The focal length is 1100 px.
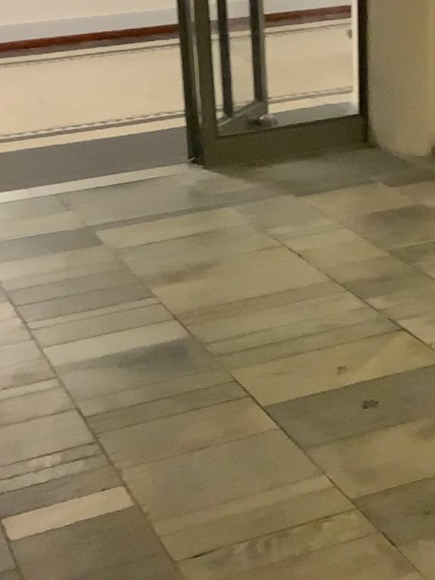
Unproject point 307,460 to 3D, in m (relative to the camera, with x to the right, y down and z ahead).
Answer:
(0.22, 0.42, 2.76)

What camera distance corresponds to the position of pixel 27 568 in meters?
2.41

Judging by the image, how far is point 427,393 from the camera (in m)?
3.04

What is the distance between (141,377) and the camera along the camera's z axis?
3.23 m

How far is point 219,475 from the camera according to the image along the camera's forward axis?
107 inches

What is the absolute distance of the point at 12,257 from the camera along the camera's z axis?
4.20 meters

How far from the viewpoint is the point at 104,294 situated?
3823 millimetres

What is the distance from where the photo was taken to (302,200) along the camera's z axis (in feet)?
15.4

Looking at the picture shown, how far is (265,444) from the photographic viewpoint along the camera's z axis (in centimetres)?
284

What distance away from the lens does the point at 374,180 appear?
16.0 feet
